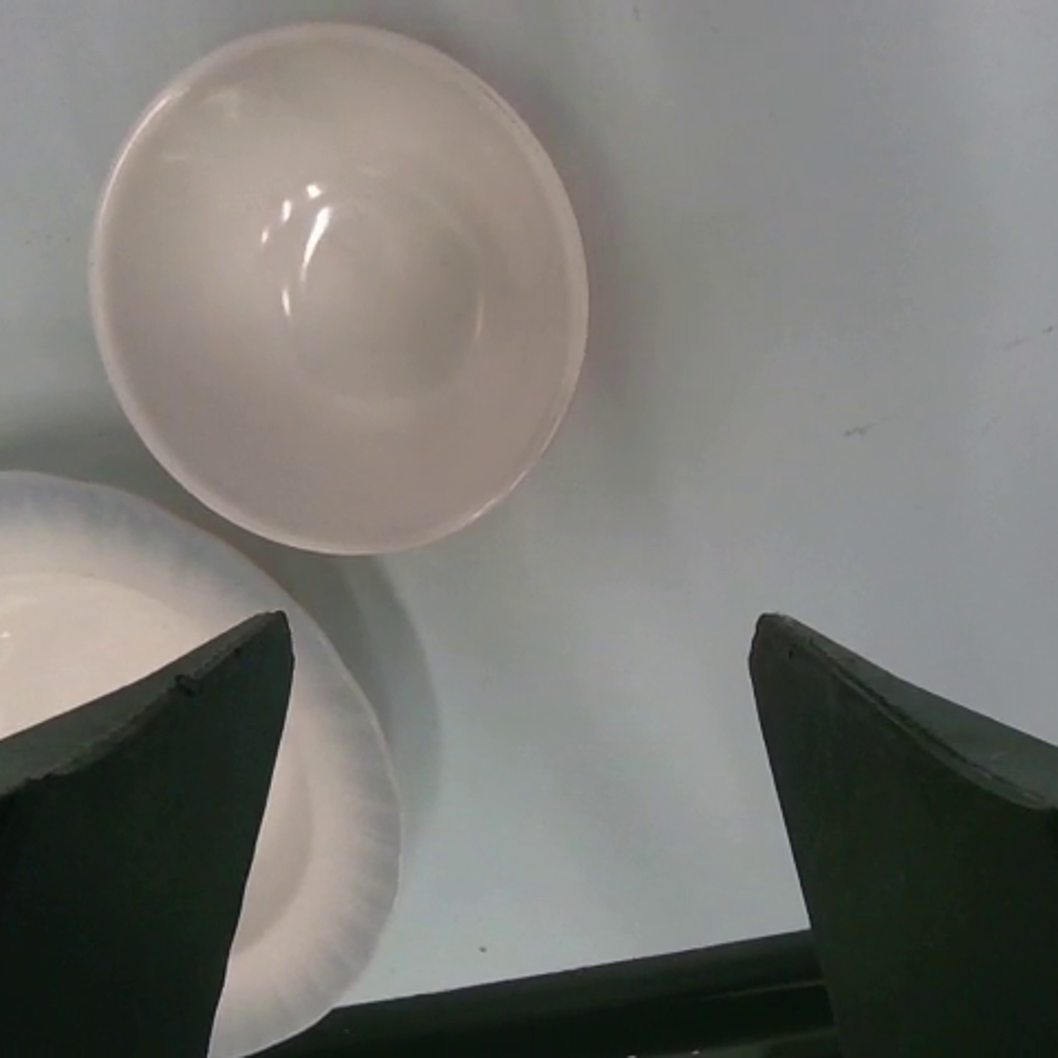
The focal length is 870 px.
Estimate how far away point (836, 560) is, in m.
0.246
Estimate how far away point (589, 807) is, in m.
0.281
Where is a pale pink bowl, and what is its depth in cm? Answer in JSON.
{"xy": [344, 289], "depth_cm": 24.1}
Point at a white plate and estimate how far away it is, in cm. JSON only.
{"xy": [14, 664], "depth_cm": 29.3}
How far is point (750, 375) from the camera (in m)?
0.235
